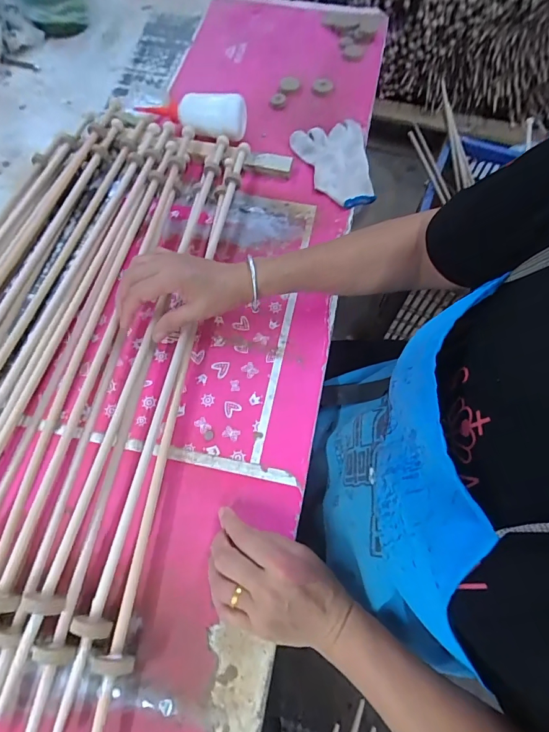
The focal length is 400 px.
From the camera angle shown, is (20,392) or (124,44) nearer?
(20,392)

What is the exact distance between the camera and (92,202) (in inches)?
23.07

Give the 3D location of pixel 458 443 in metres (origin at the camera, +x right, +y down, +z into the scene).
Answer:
(0.123, 0.052, 0.268)

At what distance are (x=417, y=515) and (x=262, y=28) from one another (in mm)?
872

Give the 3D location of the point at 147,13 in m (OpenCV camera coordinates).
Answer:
(-0.237, -0.659, 0.749)

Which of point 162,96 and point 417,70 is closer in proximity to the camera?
point 162,96

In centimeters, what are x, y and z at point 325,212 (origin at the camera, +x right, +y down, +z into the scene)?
(7.3, -22.1, 57.9)

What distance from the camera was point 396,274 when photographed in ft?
1.474

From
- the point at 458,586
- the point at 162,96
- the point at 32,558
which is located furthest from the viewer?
the point at 162,96

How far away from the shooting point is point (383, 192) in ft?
4.825

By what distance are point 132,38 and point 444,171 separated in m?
0.743

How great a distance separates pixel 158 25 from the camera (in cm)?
73.7

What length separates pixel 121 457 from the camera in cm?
44.3

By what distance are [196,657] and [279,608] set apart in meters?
0.095

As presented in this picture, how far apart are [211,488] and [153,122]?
1.771 feet

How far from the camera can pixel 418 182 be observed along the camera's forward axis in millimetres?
1496

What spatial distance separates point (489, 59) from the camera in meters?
1.266

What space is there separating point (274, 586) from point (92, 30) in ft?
3.133

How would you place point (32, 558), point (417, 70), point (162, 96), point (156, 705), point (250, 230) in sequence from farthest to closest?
1. point (417, 70)
2. point (162, 96)
3. point (250, 230)
4. point (32, 558)
5. point (156, 705)

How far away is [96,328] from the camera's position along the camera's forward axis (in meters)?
0.509

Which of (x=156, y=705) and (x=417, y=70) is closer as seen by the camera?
(x=156, y=705)

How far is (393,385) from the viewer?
0.330 metres

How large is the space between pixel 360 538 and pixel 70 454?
0.320 meters
